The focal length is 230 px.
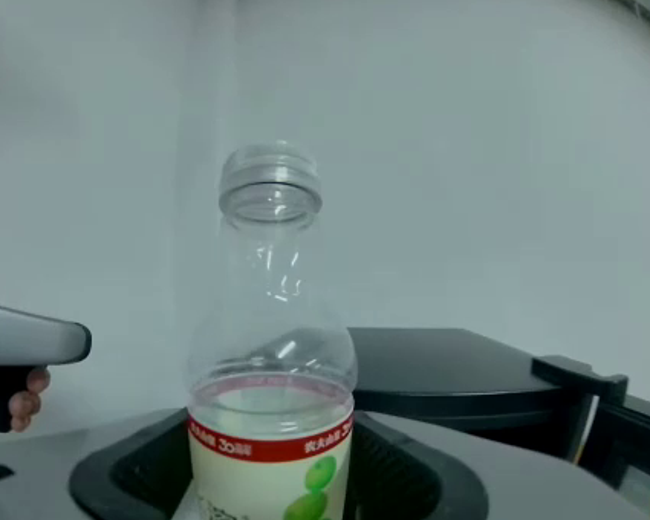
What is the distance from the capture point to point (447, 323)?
1.576ft

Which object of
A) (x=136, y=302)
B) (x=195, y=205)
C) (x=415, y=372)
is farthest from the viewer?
(x=195, y=205)

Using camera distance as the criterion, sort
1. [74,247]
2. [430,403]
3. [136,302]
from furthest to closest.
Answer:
[136,302] > [74,247] > [430,403]

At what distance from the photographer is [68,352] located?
6.9 centimetres

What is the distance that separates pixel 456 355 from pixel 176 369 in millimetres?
628

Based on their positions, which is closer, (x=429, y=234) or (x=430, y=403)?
(x=430, y=403)

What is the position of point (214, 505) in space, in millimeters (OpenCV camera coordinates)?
(-31, 77, 42)

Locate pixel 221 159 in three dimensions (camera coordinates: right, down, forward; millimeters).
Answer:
(-262, -275, 562)

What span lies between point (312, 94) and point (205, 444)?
742mm

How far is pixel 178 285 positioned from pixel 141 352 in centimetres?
19.7

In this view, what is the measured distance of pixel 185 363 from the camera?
1.604ft

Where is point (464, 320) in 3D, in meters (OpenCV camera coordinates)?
(0.309, 0.120, 0.476)

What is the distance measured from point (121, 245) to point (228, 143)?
39.3cm

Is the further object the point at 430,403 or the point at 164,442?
the point at 430,403

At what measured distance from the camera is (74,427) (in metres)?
0.19

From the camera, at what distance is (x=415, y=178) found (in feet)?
1.73

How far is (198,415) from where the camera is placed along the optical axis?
0.168ft

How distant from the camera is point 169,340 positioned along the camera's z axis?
48.6 cm

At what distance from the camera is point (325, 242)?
53.8 centimetres

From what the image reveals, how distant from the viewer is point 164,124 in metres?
0.53

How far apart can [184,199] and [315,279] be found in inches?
16.24

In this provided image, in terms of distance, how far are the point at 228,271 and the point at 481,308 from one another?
0.58m

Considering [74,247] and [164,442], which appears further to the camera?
[74,247]
